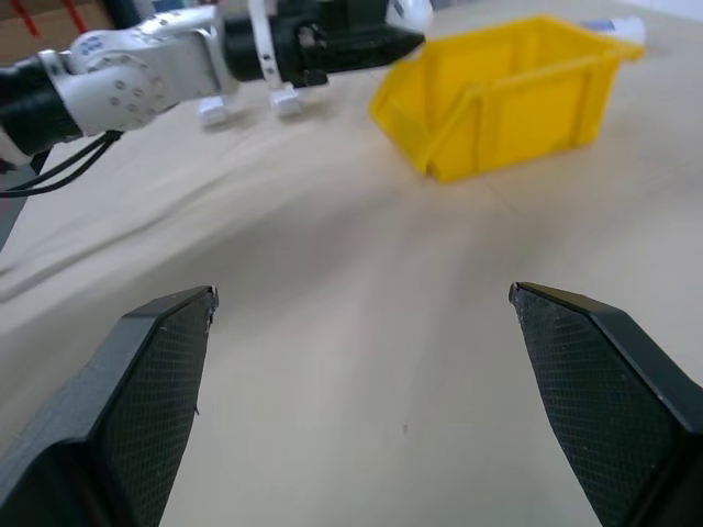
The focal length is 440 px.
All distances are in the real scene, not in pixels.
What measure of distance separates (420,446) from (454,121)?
0.720 ft

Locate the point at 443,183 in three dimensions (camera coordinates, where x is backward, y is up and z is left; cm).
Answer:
(-36.4, 6.6, -8.2)

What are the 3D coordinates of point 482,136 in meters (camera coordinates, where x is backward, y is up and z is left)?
(-0.321, 0.094, -0.102)

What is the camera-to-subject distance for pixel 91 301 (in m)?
0.322

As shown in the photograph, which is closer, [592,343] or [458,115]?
[592,343]

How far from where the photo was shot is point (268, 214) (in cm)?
36.8

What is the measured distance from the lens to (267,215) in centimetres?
36.7

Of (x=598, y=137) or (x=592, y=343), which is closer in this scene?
(x=592, y=343)

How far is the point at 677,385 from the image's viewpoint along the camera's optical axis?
60 millimetres

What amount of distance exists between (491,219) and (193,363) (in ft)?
0.919

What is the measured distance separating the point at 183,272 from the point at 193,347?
25.7cm

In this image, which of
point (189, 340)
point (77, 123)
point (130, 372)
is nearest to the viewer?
point (130, 372)

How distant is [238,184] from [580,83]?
0.971 ft

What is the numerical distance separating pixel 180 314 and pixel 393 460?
0.154m

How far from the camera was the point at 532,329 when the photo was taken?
3.75 inches

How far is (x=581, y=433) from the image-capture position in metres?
0.075

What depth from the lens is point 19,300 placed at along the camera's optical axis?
331 mm

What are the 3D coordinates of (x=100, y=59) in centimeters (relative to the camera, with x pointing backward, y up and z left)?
(-27.7, 13.1, 15.8)

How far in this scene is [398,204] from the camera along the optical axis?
35.0 cm

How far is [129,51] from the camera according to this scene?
0.279 metres

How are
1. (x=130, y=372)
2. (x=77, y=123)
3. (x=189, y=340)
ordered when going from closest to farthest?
(x=130, y=372)
(x=189, y=340)
(x=77, y=123)

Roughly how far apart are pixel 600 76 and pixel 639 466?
13.38 inches

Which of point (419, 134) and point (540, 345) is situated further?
point (419, 134)
